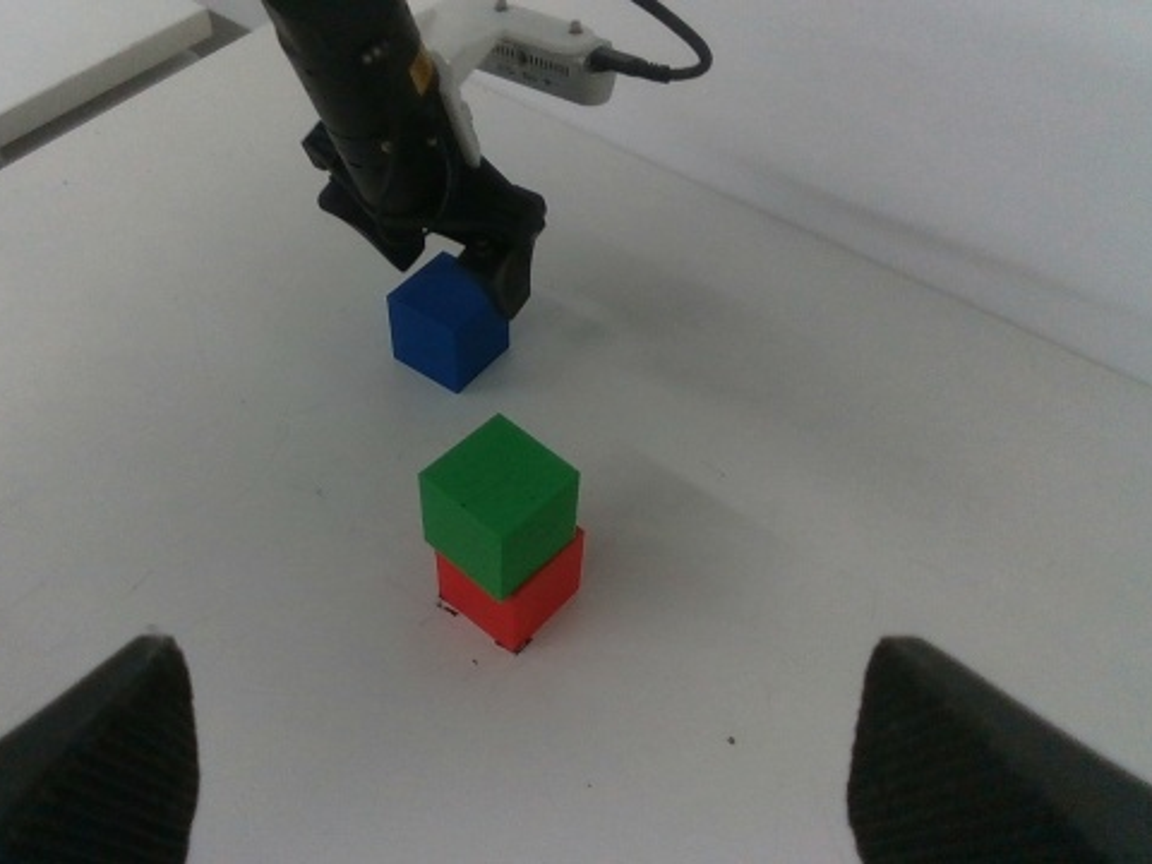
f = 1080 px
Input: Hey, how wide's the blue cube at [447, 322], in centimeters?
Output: ~6.1 cm.
